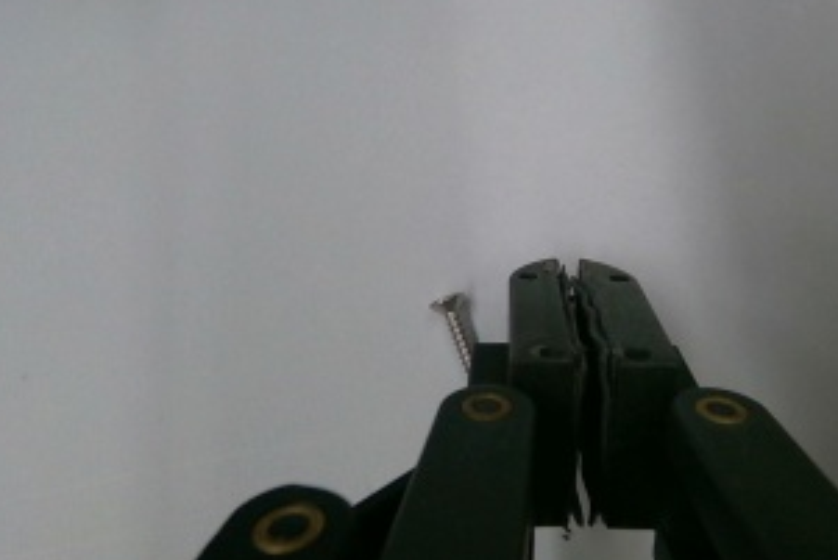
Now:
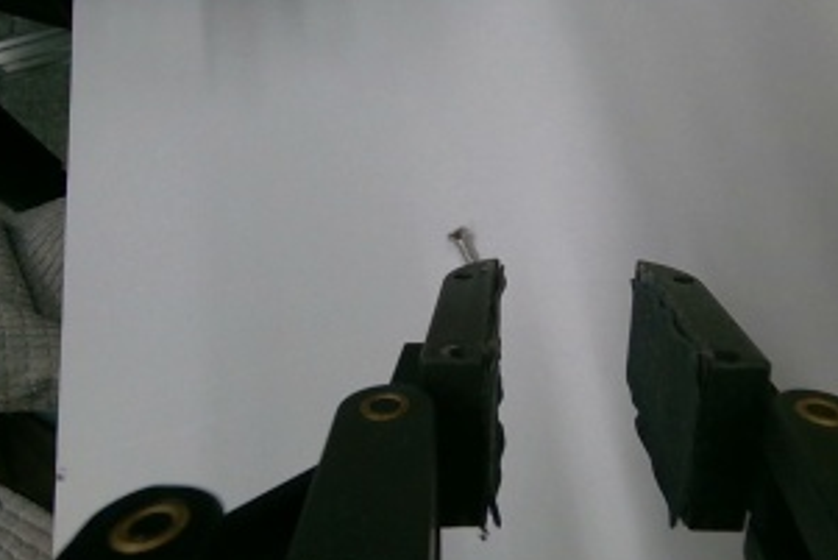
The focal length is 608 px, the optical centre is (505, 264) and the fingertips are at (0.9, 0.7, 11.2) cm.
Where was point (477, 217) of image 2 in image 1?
[472, 279]
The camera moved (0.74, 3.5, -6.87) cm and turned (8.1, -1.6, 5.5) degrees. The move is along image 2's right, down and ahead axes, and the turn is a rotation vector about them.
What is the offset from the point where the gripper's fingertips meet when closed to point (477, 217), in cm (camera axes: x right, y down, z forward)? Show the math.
Same point in image 1: (472, 279)
Lens distortion: small
Without the rotation = (472, 279) rotated by (-8.1, 1.6, -5.5) degrees = (494, 368)
Parallax in y = 368 - 217 = 151 px
Pixels from centre = 368 - 264 = 104 px
Depth = (focal length · move down - pixels from centre · move ahead) / parallax = (608 · 3.5 - 104 · (-6.87)) / 151 = (2128 - (-714.48)) / 151 = 2842.48 / 151 = 18.8 cm
Right of the camera = (x - centre x) · depth / focal length = (477 - 505) · 18.8 / 608 = -0.9 cm
Down from the camera = (y - centre y) · depth / focal length = (217 - 264) · 18.8 / 608 = -1.5 cm
From the fingertips = (right, down, depth) - fingertips = (-0.9, -1.5, 18.8) - (0.9, 0.7, 11.2) = (-1.8, -2.2, 7.6) cm
If I closed now, would that point be between the fingertips? no
